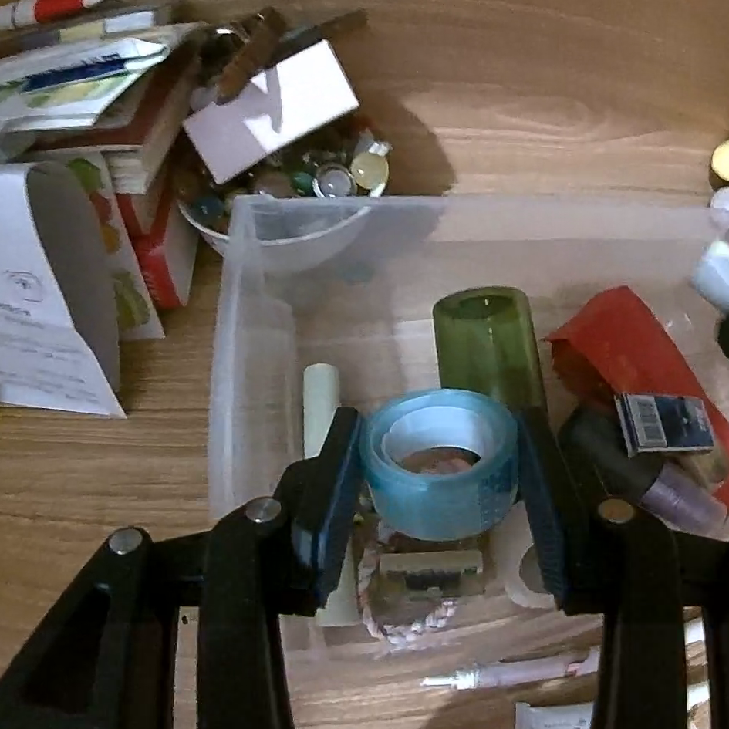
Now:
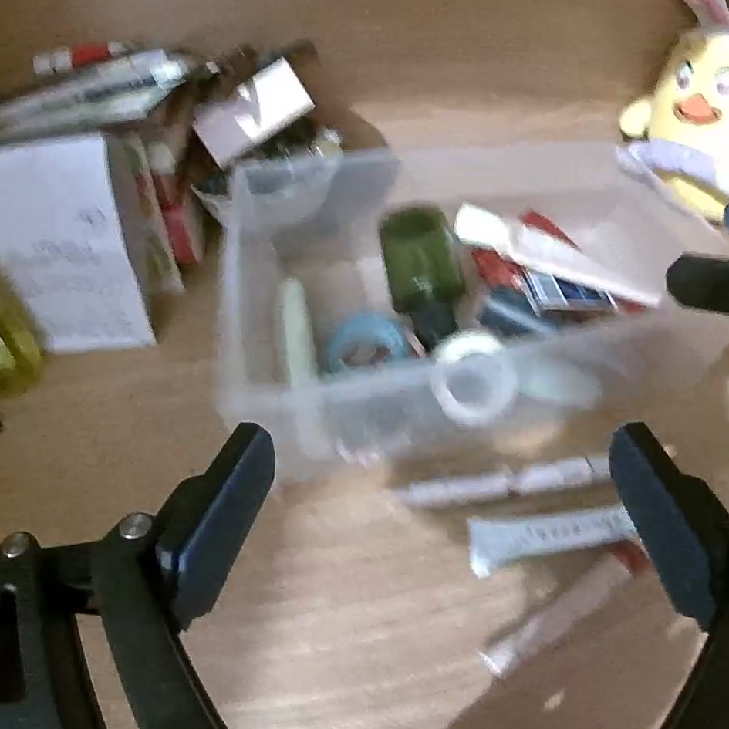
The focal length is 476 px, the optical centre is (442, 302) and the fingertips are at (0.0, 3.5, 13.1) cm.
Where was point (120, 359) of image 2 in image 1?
[82, 432]
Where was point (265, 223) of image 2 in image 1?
[275, 268]
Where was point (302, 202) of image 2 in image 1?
[326, 243]
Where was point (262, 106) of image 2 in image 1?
[285, 105]
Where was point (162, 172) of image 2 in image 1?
[132, 194]
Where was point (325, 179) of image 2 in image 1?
[357, 216]
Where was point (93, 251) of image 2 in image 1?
[32, 316]
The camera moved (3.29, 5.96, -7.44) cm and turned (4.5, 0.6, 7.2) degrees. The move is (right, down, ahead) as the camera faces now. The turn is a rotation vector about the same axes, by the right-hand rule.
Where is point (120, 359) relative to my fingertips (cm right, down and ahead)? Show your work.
Match in image 1: (82, 432)
Lens distortion: too large to triangulate
Depth by eye ≈ 23.4 cm
Right of the camera ≈ -19.1 cm
Down from the camera ≈ 3.4 cm
From the fingertips = (right, down, depth) - fingertips = (-19.1, 3.4, 23.4) - (0.0, 3.5, 13.1) = (-19.1, -0.1, 10.3) cm
Would the fingertips close on that exact spot? no
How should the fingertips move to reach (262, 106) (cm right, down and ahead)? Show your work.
Match in image 1: (285, 105)
Lens distortion: too large to triangulate
Depth by eye ≈ 25.9 cm
Right of the camera ≈ -11.0 cm
Down from the camera ≈ -12.0 cm
From the fingertips = (right, down, depth) - fingertips = (-11.0, -12.0, 25.9) - (0.0, 3.5, 13.1) = (-11.0, -15.5, 12.8) cm
Would the fingertips close on that exact spot? no
